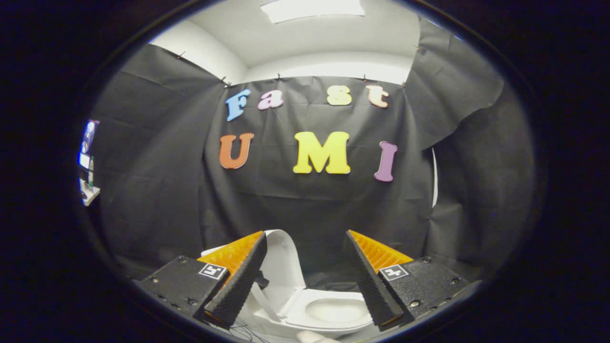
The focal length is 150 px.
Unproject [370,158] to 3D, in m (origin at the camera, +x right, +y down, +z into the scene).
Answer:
(0.417, -0.116, 0.987)

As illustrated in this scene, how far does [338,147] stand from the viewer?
1.023 m

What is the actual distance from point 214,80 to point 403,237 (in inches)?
91.26

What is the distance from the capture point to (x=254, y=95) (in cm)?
120.2

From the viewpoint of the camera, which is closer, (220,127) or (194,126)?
(194,126)

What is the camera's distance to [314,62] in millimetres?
1648

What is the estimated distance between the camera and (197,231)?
2.940ft

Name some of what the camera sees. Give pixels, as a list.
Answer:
- white ceiling [329, 43]
- small shelf [88, 193]
- bowl [333, 310]
- toilet lid [282, 267]
- white toilet [290, 319]
- bright light panel [312, 8]

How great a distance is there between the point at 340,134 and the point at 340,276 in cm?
128.5

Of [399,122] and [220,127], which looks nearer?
[399,122]

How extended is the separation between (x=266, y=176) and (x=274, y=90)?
89.1 cm

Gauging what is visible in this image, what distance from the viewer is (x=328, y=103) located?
1.100m

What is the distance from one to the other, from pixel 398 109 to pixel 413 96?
0.669 feet

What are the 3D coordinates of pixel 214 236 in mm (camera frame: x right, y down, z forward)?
(-794, 602, 991)

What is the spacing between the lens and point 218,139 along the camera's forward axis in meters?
1.134

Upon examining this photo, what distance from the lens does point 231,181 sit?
109.5cm

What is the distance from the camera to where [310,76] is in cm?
118.9
